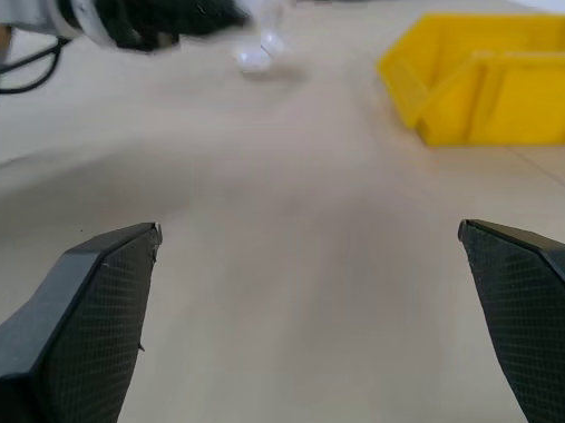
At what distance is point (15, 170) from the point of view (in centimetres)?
32.4

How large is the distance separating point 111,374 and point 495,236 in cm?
7.6

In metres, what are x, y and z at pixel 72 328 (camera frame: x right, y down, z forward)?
(-0.030, 0.017, 0.062)

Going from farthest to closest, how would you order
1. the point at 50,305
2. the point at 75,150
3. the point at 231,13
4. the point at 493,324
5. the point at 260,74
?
the point at 260,74, the point at 75,150, the point at 231,13, the point at 493,324, the point at 50,305

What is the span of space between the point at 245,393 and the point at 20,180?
0.772ft

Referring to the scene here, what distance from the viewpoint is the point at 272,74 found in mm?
479

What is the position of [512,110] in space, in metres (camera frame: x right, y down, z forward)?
(0.181, -0.080, 0.340)

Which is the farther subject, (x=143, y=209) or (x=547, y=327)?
(x=143, y=209)

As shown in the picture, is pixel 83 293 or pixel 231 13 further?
pixel 231 13

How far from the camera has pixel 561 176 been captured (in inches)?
13.08

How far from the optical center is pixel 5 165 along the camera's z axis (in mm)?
329

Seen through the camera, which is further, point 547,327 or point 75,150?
point 75,150

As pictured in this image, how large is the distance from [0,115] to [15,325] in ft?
1.320

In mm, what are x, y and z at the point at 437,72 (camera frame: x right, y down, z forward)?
(155, -139, 435)

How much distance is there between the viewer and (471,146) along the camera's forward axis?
0.363m

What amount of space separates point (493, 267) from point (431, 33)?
38.2cm

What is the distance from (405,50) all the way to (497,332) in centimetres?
38.3

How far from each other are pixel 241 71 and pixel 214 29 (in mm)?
207

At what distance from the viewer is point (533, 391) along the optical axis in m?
0.073

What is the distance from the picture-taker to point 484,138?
35.9 cm

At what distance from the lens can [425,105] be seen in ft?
1.087

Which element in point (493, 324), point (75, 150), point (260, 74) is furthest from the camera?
point (260, 74)

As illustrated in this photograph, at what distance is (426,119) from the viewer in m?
0.341
